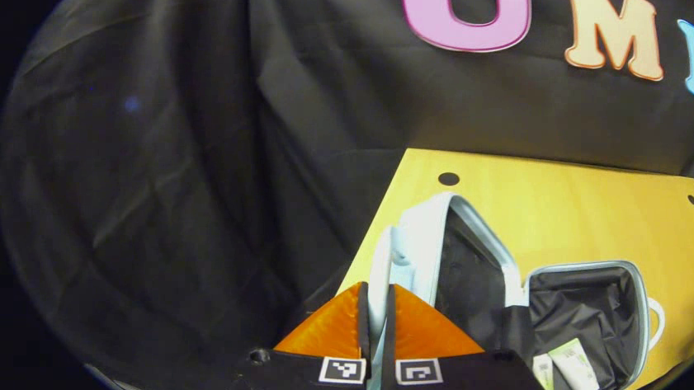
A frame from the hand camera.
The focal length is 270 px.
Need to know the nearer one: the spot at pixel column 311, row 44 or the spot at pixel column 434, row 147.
the spot at pixel column 311, row 44
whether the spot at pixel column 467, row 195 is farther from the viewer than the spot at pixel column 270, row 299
no
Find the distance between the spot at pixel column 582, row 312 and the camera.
0.253 m
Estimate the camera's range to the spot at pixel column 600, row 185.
0.458 m
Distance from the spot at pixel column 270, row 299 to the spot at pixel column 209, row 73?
0.698 m
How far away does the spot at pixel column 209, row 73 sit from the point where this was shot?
0.474 m
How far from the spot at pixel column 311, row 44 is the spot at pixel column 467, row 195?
0.590 m
